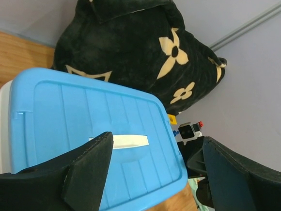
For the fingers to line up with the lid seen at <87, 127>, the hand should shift 0.10 metres to the left.
